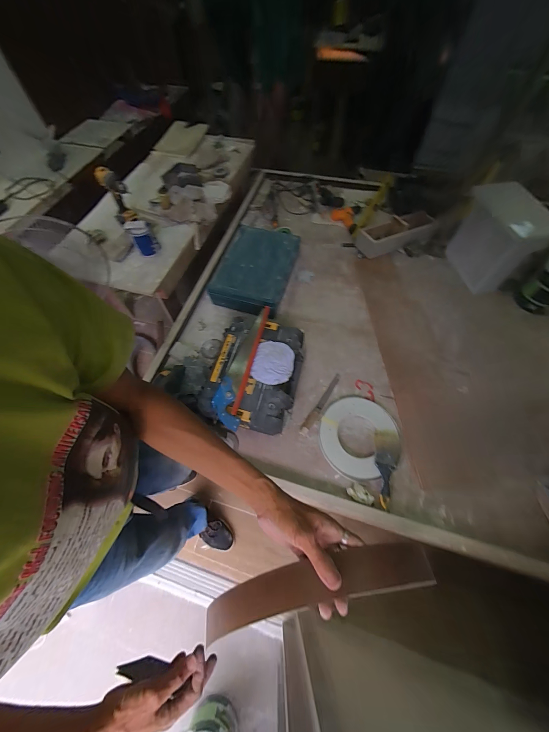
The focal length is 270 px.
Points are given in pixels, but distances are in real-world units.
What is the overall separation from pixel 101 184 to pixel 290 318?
3.244 feet

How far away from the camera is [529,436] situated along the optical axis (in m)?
1.099

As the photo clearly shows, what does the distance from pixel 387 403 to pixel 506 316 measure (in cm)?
78.8

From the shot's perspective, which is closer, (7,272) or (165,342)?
(7,272)

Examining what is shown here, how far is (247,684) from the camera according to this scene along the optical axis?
1057 millimetres

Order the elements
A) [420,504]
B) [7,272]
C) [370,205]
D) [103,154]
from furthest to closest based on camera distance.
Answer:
[103,154] > [370,205] > [420,504] > [7,272]

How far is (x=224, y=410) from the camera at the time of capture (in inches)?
36.43

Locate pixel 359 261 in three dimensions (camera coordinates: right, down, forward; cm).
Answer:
(44.5, -56.4, 141.6)

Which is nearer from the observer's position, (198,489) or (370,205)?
(198,489)

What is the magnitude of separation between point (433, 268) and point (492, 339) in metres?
0.502

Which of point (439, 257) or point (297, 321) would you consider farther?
point (439, 257)

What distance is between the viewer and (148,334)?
1.691 meters

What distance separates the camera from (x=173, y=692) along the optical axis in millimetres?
398

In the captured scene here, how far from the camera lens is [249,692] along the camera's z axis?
104.5 centimetres

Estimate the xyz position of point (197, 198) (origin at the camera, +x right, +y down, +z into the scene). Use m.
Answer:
(-0.404, -0.885, 1.353)

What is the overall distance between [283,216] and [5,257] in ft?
5.598

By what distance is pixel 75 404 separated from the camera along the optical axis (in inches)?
8.96

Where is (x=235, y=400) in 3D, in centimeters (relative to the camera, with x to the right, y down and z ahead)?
(-14.0, 11.4, 94.7)

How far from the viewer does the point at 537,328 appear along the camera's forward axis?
49.99 inches

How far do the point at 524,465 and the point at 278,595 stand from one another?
3.469ft

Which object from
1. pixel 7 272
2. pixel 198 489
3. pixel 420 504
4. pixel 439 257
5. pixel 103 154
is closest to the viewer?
pixel 7 272

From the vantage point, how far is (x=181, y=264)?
1224 mm

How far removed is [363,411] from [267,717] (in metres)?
1.088
